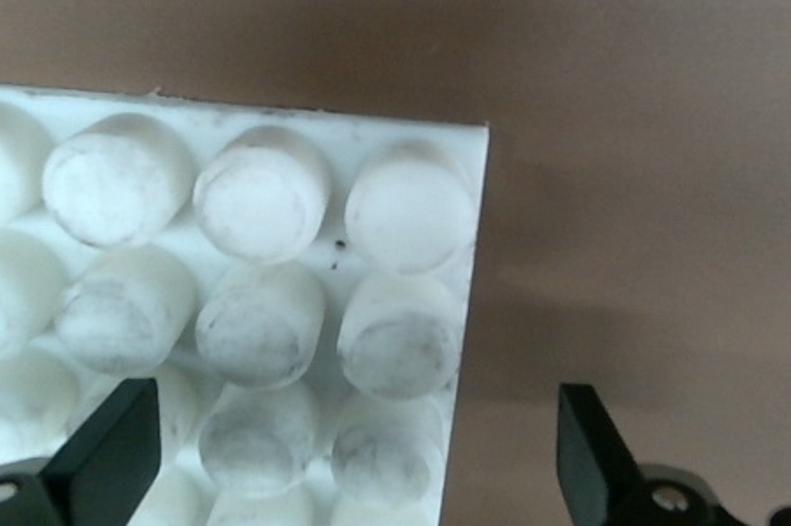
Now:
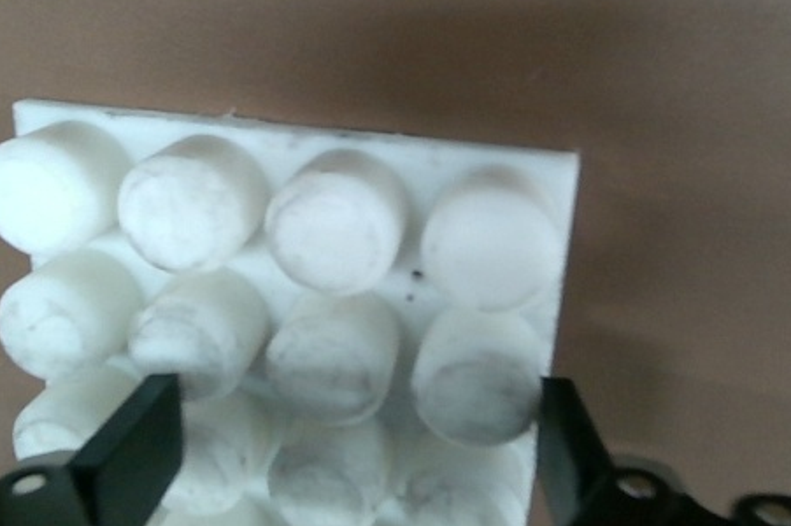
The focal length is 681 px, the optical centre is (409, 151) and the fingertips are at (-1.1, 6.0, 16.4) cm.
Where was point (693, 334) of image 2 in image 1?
[599, 291]
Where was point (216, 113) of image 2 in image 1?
[140, 92]
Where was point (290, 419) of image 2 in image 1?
[219, 387]
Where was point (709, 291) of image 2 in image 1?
[609, 251]
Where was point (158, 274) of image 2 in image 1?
[85, 251]
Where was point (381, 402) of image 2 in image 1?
[309, 365]
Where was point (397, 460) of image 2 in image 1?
[324, 418]
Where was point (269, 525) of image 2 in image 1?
[200, 490]
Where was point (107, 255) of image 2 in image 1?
[30, 234]
